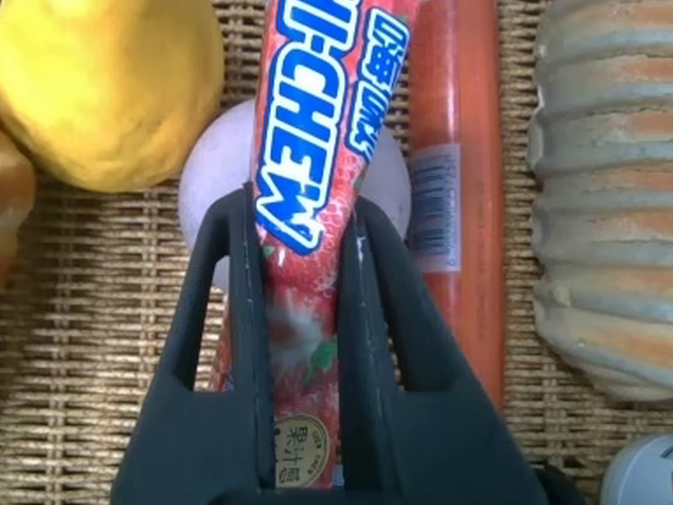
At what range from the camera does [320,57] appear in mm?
100

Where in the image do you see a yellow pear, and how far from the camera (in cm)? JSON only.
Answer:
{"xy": [104, 64], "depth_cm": 12.8}

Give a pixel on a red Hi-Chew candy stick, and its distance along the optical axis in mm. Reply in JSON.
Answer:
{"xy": [310, 124], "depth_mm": 102}

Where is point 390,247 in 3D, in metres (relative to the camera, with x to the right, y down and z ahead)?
(0.009, -0.001, 0.106)

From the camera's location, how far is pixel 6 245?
0.459ft

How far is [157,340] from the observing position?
18.8cm

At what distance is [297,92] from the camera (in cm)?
10.1

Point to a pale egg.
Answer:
[211, 187]

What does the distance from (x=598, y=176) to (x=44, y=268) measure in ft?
0.597

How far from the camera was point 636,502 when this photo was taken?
189 millimetres

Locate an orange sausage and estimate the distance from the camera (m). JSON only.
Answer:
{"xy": [461, 178], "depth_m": 0.186}

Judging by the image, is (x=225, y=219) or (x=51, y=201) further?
(x=51, y=201)

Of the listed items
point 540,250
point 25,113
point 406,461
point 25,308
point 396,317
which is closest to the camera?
point 406,461

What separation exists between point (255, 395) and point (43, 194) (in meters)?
0.142

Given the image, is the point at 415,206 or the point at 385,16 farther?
the point at 415,206

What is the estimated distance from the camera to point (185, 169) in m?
0.159

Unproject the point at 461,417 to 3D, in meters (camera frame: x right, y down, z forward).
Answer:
(0.016, 0.022, 0.079)

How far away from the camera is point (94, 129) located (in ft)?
0.454

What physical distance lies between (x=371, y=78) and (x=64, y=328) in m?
0.138

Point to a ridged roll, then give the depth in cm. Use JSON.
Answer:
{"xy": [651, 178], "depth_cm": 18.5}

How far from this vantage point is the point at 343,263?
10.8 centimetres

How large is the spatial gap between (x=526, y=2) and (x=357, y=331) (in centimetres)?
18.5
